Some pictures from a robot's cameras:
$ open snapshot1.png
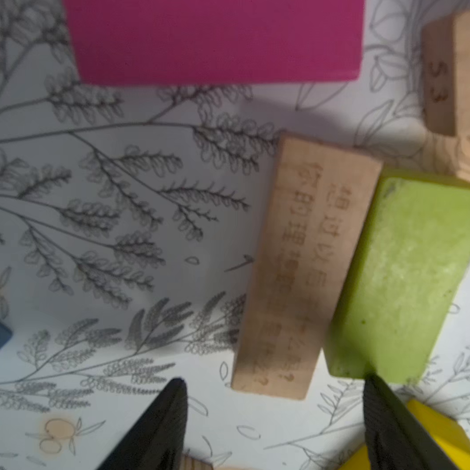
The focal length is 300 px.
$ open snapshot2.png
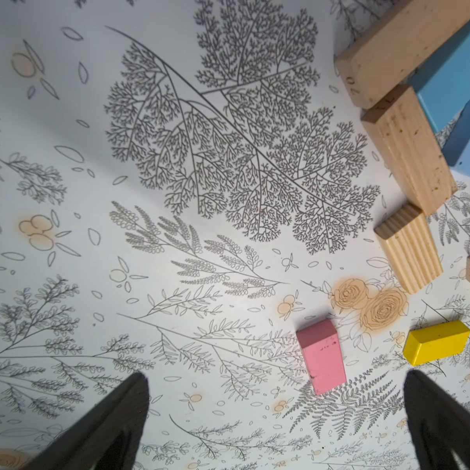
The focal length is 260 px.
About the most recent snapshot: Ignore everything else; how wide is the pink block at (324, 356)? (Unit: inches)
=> 1.1 inches
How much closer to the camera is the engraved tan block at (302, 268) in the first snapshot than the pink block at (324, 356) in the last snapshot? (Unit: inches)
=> 4.7 inches
